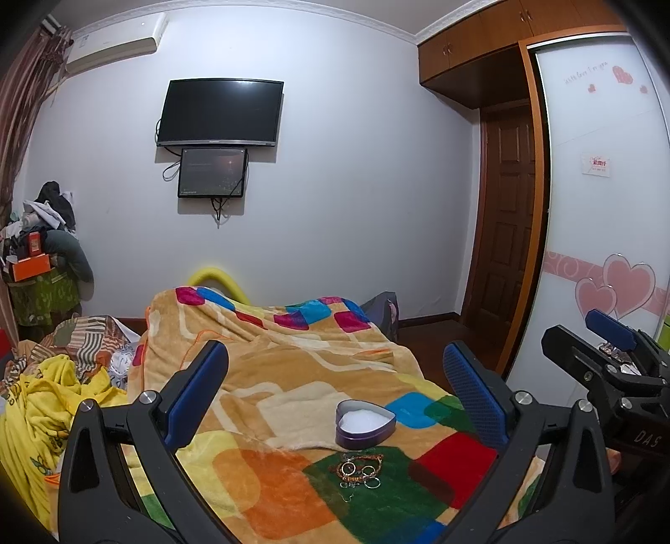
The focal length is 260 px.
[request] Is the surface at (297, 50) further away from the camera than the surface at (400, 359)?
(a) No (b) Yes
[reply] b
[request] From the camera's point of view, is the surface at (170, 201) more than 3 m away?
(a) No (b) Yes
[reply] a
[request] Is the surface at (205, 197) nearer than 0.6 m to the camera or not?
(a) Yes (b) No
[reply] b
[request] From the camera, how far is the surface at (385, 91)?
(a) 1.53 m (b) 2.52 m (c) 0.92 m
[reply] a
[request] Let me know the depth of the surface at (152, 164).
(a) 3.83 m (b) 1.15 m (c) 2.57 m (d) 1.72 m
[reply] b
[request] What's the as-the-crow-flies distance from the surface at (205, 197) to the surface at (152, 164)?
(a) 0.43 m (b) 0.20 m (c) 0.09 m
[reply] a
